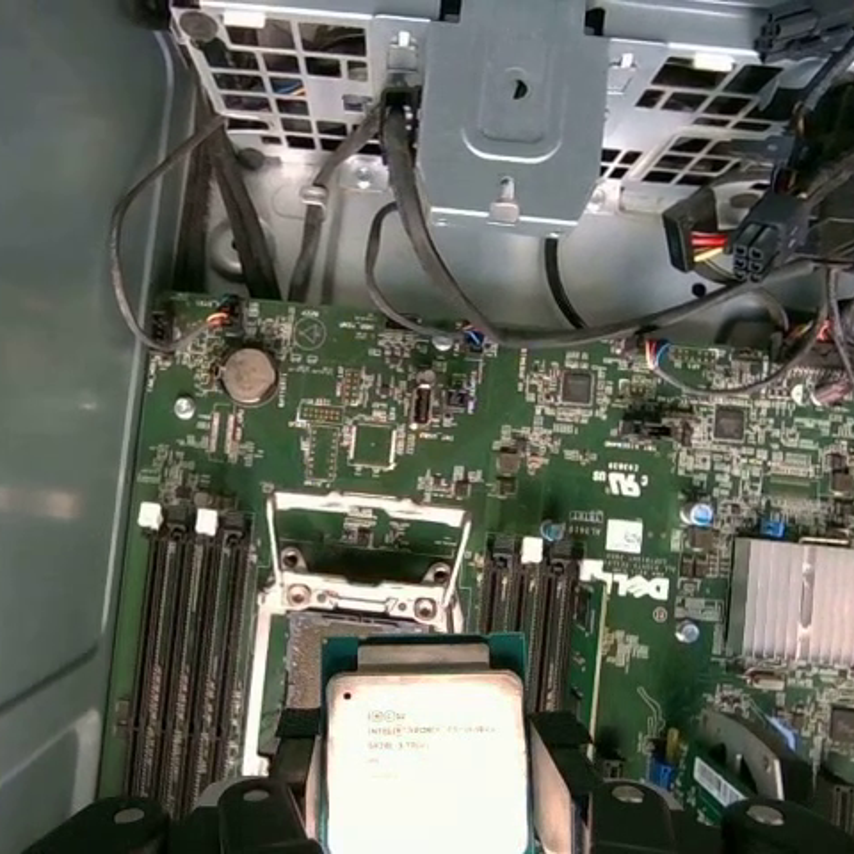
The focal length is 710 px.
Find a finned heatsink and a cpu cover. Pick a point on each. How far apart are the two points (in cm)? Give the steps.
Finned heatsink: pixel (799, 607), depth ≈ 24.7 cm
Cpu cover: pixel (369, 531), depth ≈ 26.2 cm
Offset across the image ≈ 15.5 cm
Depth offset = 26.2 − 24.7 = 1.5 cm
Straight-line distance = √(offset across the image² + depth offset²) = √(15.5² + 1.5²) = 15.6 cm
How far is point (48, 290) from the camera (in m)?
0.192
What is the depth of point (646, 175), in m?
0.266
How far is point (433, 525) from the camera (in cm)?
26.3
